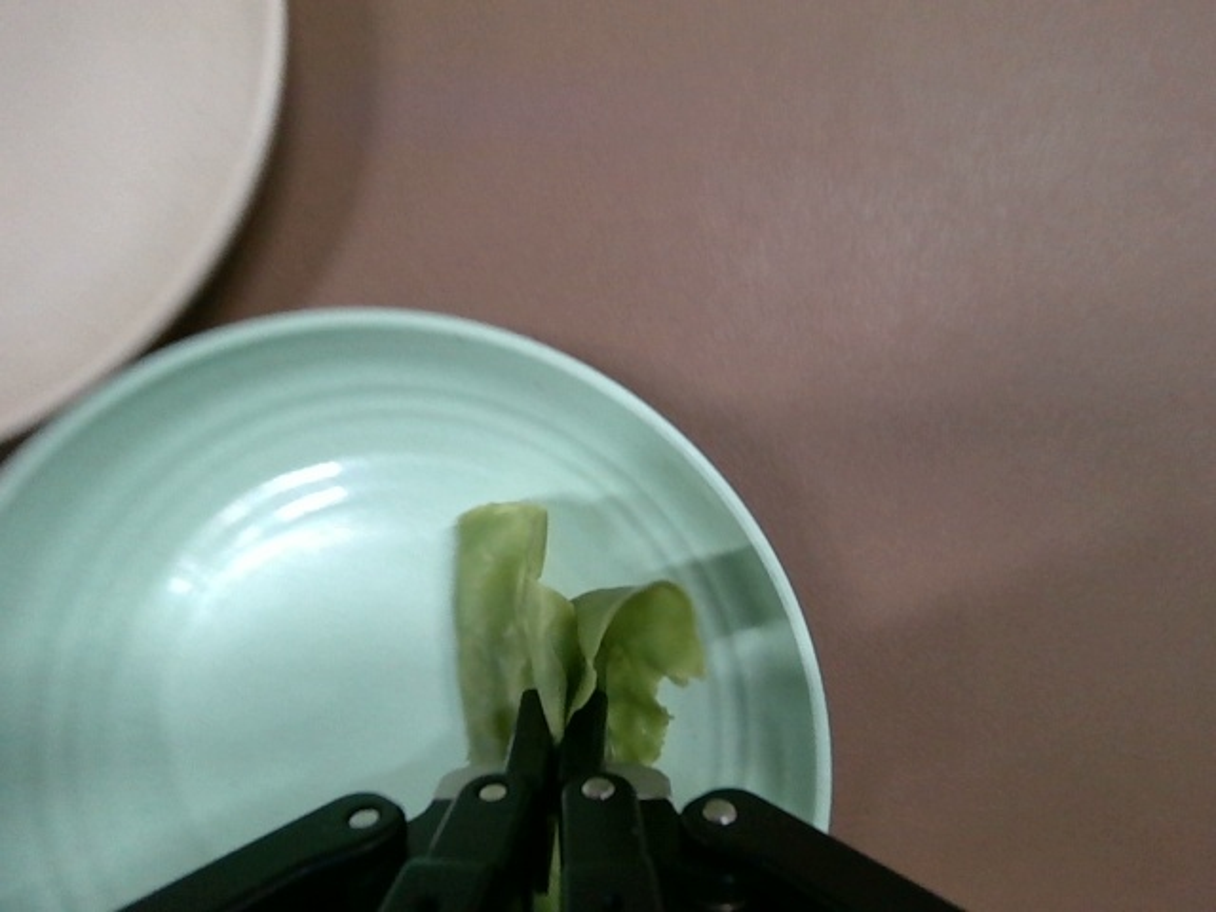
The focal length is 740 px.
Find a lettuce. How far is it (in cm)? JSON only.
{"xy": [627, 637], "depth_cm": 15.5}
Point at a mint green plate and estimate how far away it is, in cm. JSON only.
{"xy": [230, 654], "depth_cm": 17.5}
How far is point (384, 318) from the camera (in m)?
0.153
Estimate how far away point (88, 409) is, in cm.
14.9
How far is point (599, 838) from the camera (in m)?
0.098
